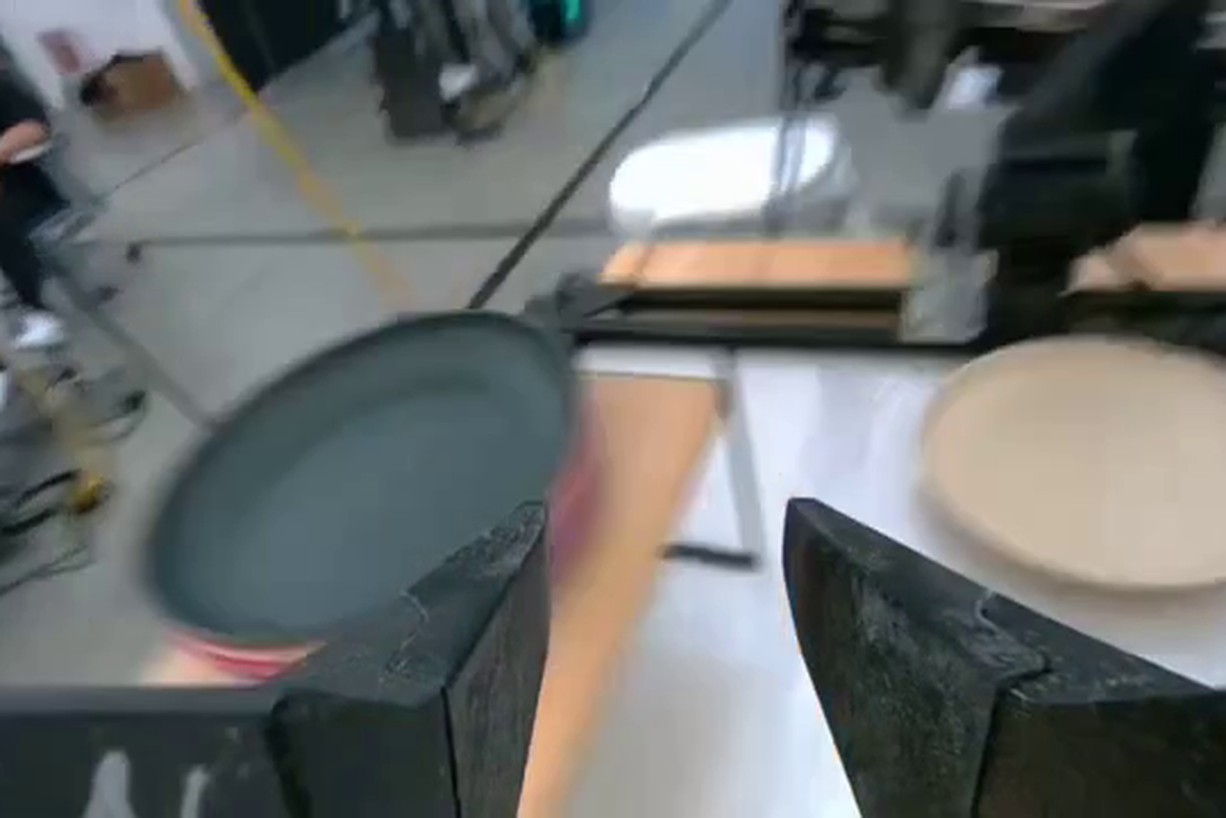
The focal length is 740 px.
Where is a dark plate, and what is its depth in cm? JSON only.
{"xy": [387, 451], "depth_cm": 33.4}
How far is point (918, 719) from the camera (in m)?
0.068
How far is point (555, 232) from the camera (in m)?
2.609
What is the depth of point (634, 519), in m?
0.306
